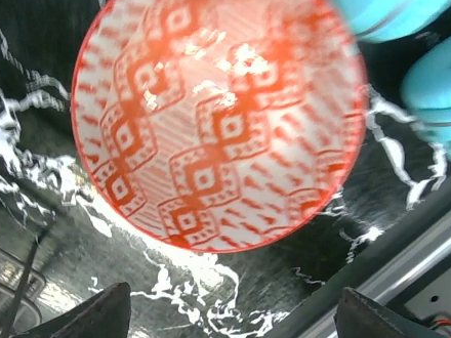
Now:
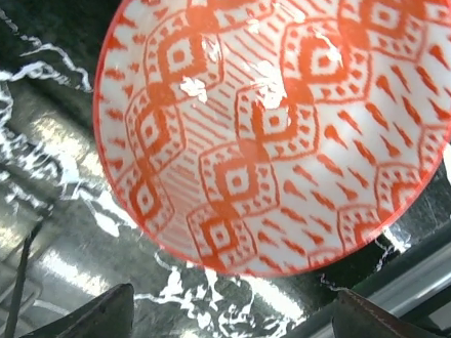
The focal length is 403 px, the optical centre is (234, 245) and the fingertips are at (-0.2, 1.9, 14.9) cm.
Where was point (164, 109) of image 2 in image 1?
[137, 121]
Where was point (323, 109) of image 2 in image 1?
[269, 114]
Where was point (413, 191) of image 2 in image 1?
[343, 170]
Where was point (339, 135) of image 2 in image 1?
[286, 134]
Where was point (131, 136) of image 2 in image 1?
[107, 139]
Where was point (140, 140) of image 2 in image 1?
[116, 144]
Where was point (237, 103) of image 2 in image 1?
[198, 115]
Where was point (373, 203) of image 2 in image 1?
[314, 185]
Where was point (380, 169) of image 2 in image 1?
[317, 157]
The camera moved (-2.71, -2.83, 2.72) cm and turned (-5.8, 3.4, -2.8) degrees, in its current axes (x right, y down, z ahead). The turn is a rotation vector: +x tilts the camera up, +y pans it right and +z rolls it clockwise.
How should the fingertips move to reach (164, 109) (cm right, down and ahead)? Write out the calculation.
Same point in image 1: (137, 121)
Lens distortion: small
Without the rotation = (137, 121) rotated by (5.8, -3.4, 2.8) degrees = (115, 67)
Disparity in x = 115 - 164 = -49 px
Pixels from centre = 115 - 234 = -119 px
Depth = (focal length * move right - pixels from centre * move ahead) / disparity = (403 * (-2.71) - (-119) * 2.72) / (-49) = (-1092.13 - (-323.68)) / (-49) = -768.45 / (-49) = 15.7 cm
Right of the camera = (x - centre x) * depth / focal length = (164 - 234) * 15.7 / 403 = -2.7 cm
Down from the camera = (y - centre y) * depth / focal length = (109 - 245) * 15.7 / 403 = -5.3 cm
Offset = (right, down, depth) - fingertips = (-2.7, -5.3, 15.7) - (-0.2, 1.9, 14.9) = (-2.5, -7.2, 0.8) cm
Between the fingers? no
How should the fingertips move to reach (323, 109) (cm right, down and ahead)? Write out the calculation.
Same point in image 1: (269, 114)
Lens distortion: small
Without the rotation = (269, 114) rotated by (5.8, -3.4, 2.8) degrees = (253, 69)
Disparity in x = 253 - 323 = -70 px
Pixels from centre = 253 - 234 = 19 px
Depth = (focal length * move right - pixels from centre * move ahead) / disparity = (403 * (-2.71) - 19 * 2.72) / (-70) = (-1092.13 - 51.68) / (-70) = -1143.81 / (-70) = 16.3 cm
Right of the camera = (x - centre x) * depth / focal length = (323 - 234) * 16.3 / 403 = 3.6 cm
Down from the camera = (y - centre y) * depth / focal length = (109 - 245) * 16.3 / 403 = -5.5 cm
Offset = (right, down, depth) - fingertips = (3.6, -5.5, 16.3) - (-0.2, 1.9, 14.9) = (3.8, -7.4, 1.4) cm
Between the fingers? no
